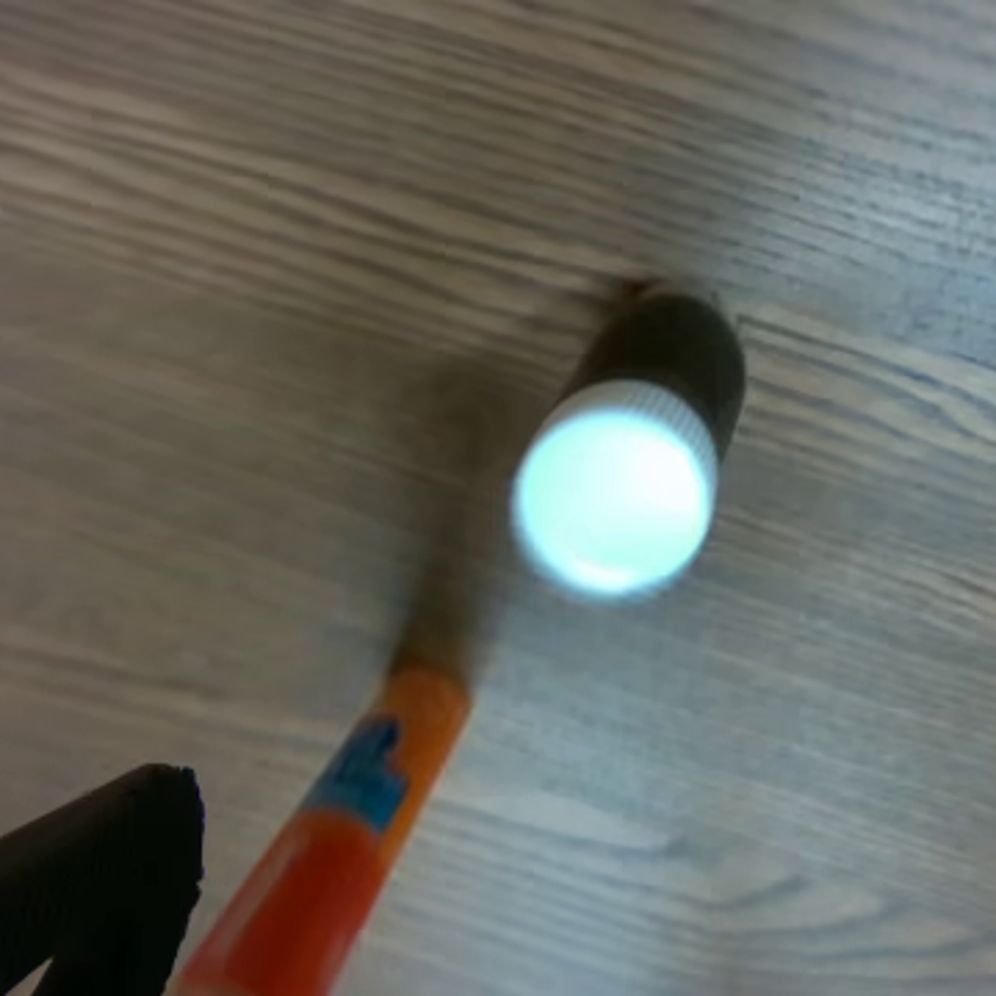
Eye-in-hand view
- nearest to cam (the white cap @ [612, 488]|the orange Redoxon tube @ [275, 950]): The white cap
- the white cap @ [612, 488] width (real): 2.9 cm
